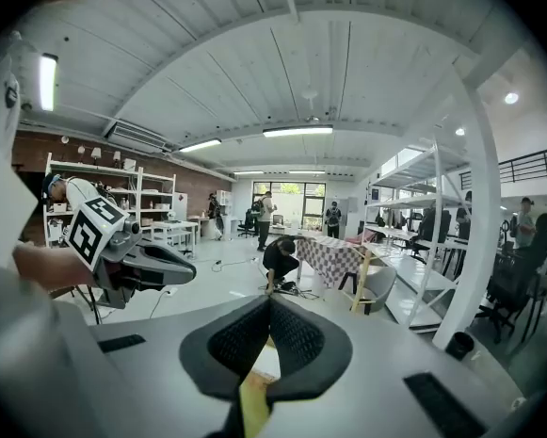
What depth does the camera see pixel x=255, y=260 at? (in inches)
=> Depth: 126.8 inches.
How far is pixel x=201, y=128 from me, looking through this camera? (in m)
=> 2.694 meters from the camera.
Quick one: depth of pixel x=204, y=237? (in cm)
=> Its depth is about 485.2 centimeters.
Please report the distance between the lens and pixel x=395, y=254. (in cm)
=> Looks like 192.3 centimeters.
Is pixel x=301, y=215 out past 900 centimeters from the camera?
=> No.
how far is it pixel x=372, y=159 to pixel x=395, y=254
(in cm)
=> Looks like 302.2 centimeters.
